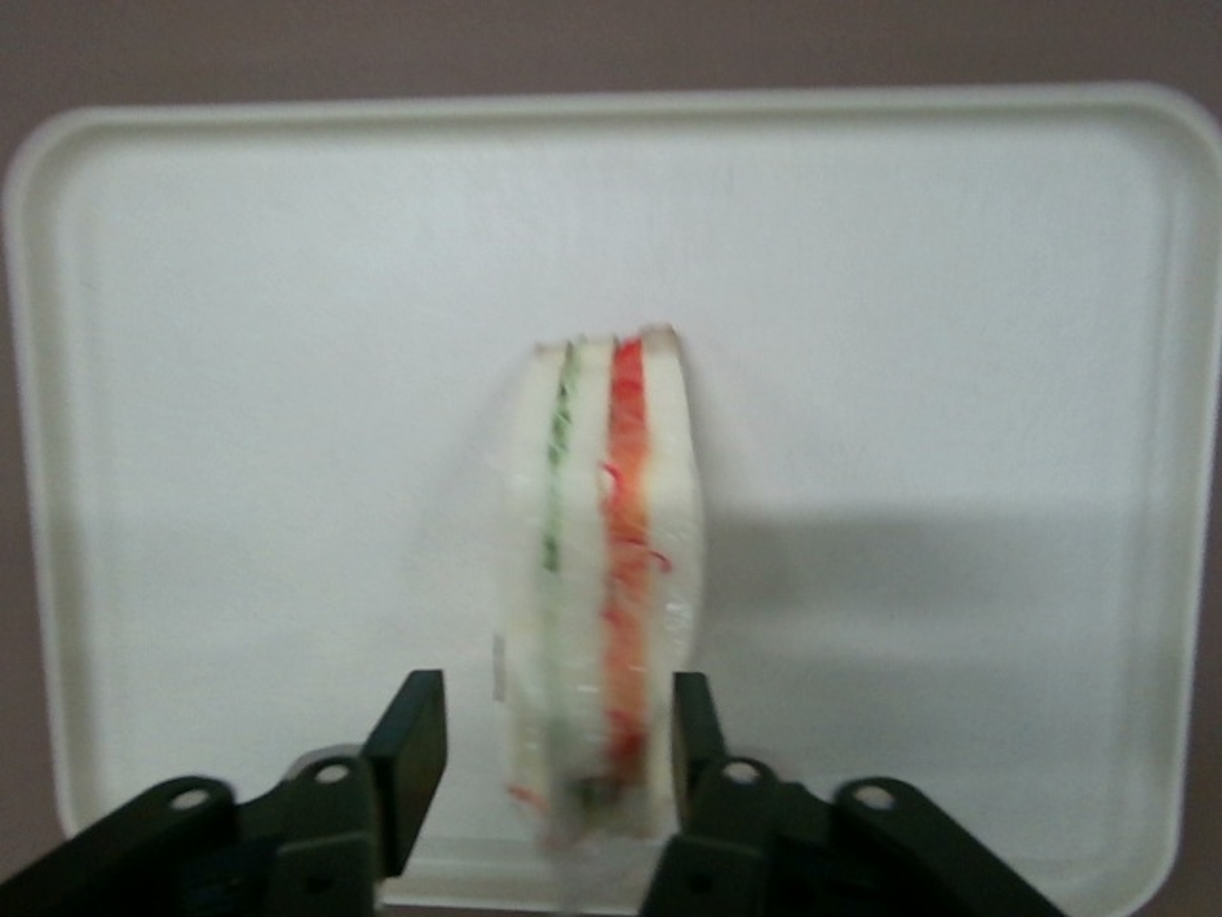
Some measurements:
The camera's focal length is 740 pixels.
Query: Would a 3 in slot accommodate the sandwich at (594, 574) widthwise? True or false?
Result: true
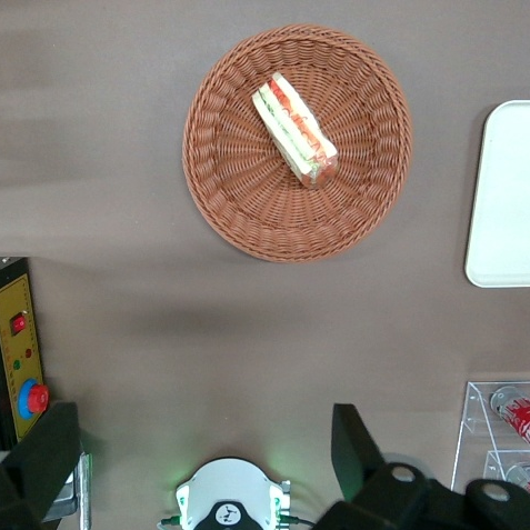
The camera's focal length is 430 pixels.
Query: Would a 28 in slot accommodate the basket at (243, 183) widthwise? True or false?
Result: true
